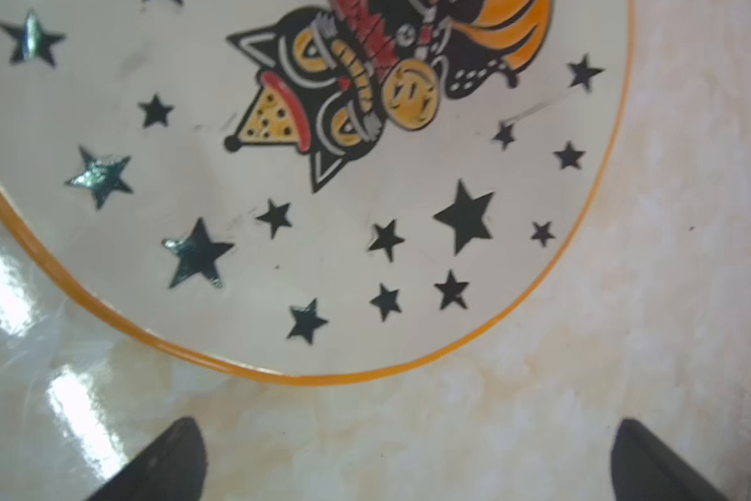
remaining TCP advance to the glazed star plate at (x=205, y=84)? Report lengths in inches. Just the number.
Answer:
2.5
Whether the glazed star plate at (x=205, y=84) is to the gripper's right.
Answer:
No.
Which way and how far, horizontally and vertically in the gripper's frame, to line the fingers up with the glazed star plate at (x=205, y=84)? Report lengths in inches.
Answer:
left by 2.2, up by 2.4
